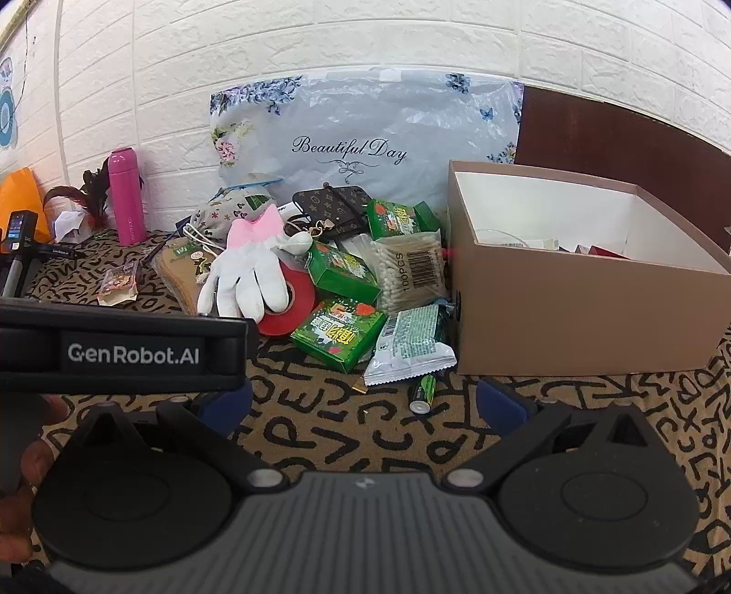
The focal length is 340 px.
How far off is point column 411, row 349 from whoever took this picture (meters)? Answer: 0.248 m
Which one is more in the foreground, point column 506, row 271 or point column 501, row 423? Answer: Point column 501, row 423
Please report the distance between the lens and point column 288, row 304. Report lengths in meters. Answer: 0.302 m
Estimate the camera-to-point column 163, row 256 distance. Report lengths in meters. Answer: 0.377 m
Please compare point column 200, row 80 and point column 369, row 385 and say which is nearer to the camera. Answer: Point column 369, row 385
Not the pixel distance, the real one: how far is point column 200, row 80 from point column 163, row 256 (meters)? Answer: 0.332 m
